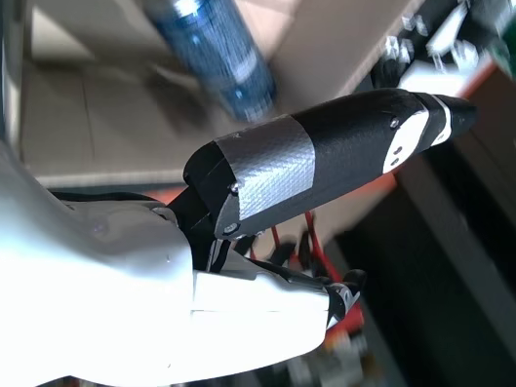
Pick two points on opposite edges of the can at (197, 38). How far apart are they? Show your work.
Actual size ≈ 4.9 cm
Edges: (173, 51), (241, 16)
Size in the image = √((241 − 173)² + (51 − 16)²) = 76 px
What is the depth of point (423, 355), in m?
2.618
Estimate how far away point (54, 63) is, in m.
0.258
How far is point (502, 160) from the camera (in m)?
2.056
